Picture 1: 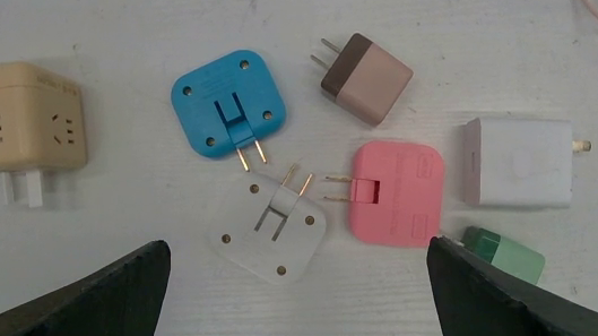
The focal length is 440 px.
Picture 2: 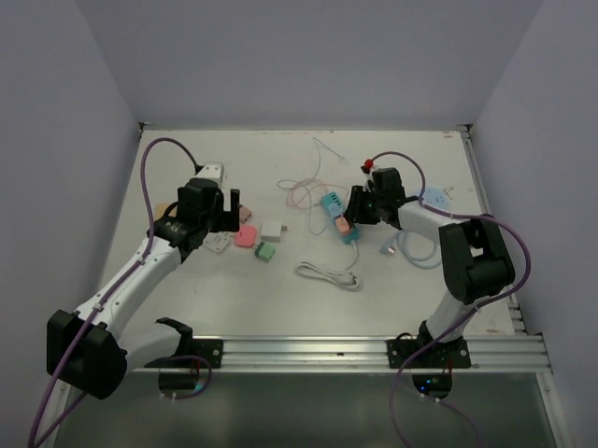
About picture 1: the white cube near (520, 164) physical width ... 61 millimeters
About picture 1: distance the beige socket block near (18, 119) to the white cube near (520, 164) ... 284 millimeters
